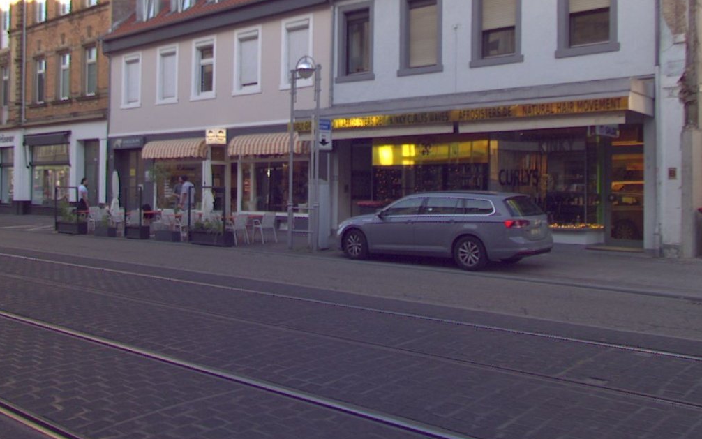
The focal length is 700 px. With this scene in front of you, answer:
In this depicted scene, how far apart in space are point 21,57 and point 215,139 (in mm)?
15795

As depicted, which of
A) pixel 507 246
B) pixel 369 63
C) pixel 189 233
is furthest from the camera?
pixel 369 63

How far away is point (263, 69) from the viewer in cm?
2256

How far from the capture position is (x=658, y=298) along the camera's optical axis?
10845 mm

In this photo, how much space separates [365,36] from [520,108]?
8039 millimetres

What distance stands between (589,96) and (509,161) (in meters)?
4.17

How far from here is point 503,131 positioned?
15.5m

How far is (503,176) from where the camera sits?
17973mm

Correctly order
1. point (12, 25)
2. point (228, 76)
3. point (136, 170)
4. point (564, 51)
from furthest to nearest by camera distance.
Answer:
point (12, 25) → point (136, 170) → point (228, 76) → point (564, 51)

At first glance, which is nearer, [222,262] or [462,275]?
[462,275]

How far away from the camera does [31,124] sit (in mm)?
32713

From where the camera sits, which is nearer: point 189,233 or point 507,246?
point 507,246

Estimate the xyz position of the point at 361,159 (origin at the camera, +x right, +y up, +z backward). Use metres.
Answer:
(0.32, 1.83, -21.65)

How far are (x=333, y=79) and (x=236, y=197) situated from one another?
8.75m

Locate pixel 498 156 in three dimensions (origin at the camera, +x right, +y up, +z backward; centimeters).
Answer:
(370, 154, -1764)

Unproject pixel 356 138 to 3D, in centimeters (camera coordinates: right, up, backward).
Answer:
(15, 205, -1810)

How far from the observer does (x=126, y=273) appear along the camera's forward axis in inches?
457

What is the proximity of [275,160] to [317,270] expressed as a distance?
39.6 ft

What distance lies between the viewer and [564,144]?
2102cm

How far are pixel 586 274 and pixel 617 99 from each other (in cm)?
344

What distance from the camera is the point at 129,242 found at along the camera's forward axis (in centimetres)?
2009

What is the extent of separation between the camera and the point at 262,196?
2435cm

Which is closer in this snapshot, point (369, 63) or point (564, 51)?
point (564, 51)
